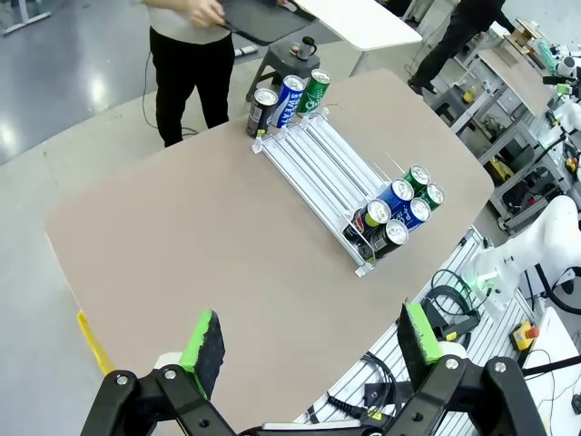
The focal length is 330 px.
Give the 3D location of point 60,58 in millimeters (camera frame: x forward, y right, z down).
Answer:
(1782, -1694, -1201)

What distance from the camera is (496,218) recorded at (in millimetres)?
2293

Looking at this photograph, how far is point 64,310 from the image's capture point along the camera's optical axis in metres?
1.170

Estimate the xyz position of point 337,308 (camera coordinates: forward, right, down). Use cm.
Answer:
(63.6, 9.4, 17.3)

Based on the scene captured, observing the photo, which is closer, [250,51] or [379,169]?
[379,169]

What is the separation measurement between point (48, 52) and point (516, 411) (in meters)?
2.901

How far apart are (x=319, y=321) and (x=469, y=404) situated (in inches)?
21.26

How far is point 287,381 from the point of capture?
545 mm

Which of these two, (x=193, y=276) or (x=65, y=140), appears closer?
(x=193, y=276)

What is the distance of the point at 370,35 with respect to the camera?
4.040 ft

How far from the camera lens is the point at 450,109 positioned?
248.8 cm

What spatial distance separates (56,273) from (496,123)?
3672 mm

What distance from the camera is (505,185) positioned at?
212.5cm

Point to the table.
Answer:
(182, 227)

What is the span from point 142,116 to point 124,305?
1567 mm

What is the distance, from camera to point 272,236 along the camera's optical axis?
0.661 m

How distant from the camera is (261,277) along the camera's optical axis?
617 millimetres

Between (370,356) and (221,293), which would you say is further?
(370,356)
